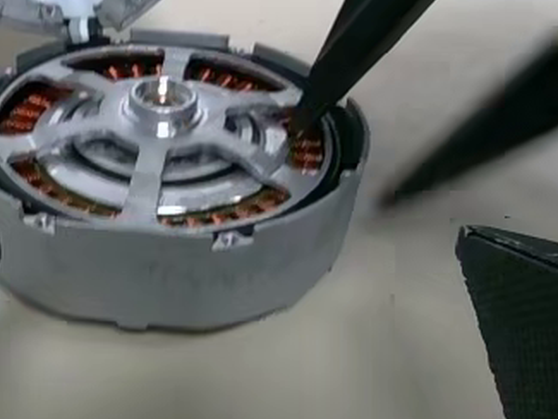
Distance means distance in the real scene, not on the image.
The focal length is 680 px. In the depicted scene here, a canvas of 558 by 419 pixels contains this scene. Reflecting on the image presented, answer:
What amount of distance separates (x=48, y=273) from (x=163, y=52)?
77 millimetres

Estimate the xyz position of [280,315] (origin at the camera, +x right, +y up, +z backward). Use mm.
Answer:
(0, -21, -141)

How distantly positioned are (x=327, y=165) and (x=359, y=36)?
27 millimetres

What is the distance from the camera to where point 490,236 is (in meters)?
0.103

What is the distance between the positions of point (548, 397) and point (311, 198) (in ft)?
0.202

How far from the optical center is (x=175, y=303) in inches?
4.86

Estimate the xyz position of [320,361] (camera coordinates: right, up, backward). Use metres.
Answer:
(0.007, -0.029, -0.132)

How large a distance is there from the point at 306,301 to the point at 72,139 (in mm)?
59

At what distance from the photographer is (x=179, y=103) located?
0.147 meters

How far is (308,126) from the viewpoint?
15.5cm

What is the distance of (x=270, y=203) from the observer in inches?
5.29

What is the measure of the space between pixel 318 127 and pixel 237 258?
0.049 meters

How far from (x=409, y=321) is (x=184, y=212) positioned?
0.169 feet

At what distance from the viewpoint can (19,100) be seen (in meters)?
0.149

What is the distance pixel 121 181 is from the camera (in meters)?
0.133

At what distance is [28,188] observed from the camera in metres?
0.124

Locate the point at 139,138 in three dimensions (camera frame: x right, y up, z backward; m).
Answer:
(-0.029, 0.015, -0.140)

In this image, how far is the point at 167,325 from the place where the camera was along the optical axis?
0.128 m
